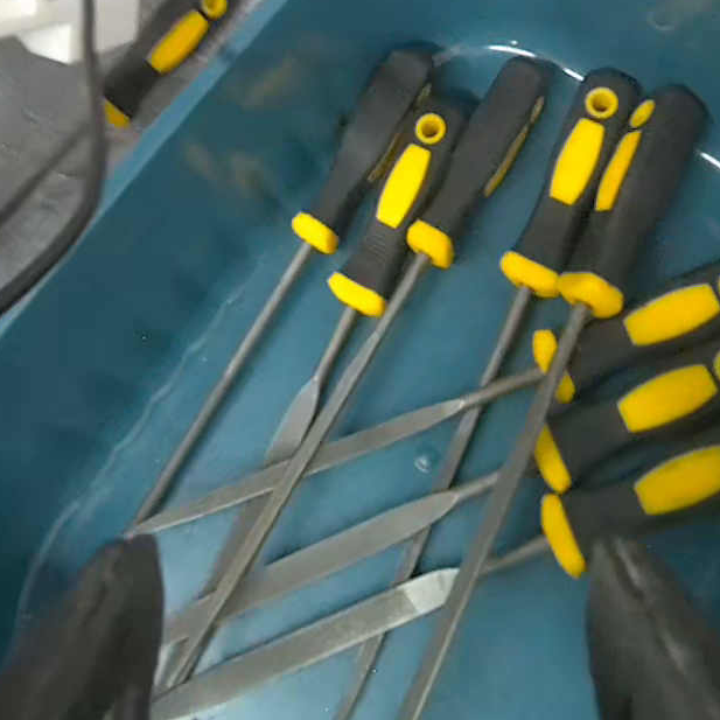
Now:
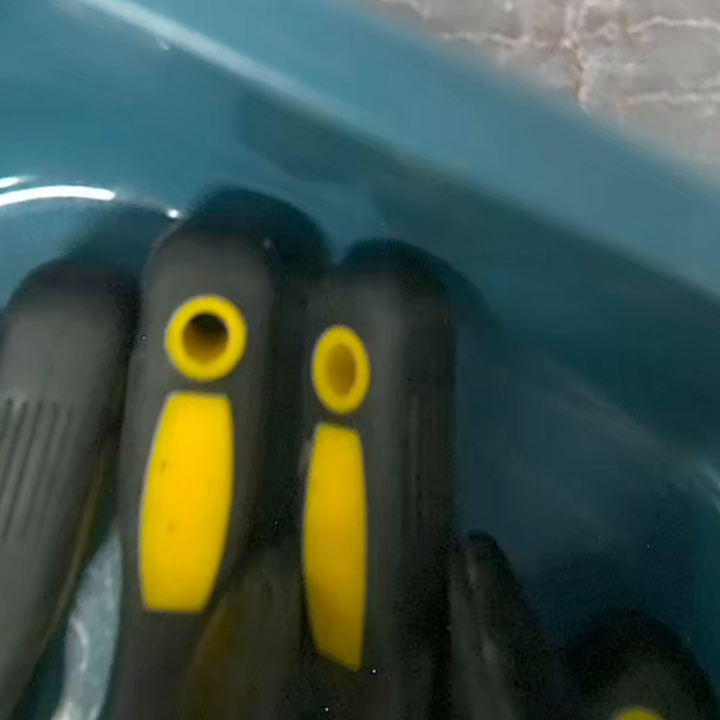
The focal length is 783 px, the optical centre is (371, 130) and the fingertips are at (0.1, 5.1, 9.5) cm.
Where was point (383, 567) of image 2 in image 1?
[633, 179]
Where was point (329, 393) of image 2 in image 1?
[634, 121]
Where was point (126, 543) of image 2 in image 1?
[547, 170]
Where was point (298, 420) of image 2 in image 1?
[622, 132]
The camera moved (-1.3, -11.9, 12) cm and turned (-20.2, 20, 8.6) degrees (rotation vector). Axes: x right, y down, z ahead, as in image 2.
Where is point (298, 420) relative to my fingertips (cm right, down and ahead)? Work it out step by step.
In image 1: (622, 132)
Lens distortion: small
Without the rotation = (622, 132) rotated by (20.2, -20, -8.6) degrees = (322, -169)
Disparity in y = -169 − 420 = -589 px
Pixels from centre = -169 − 130 = -299 px
Depth = (focal length × move down − pixels from centre × move ahead) ÷ disparity = (783 × (-11.9) − (-299) × 12) ÷ (-589) = (-9317.7 − (-3588)) ÷ (-589) = -5729.7 ÷ (-589) = 9.7 cm
Right of the camera ≈ -0.9 cm
Down from the camera ≈ 3.4 cm
Offset = (right, down, depth) − fingertips = (-0.9, 3.4, 9.7) − (0.1, 5.1, 9.5) = (-1.0, -1.7, 0.2) cm
Would the fingertips close on that exact spot? maybe
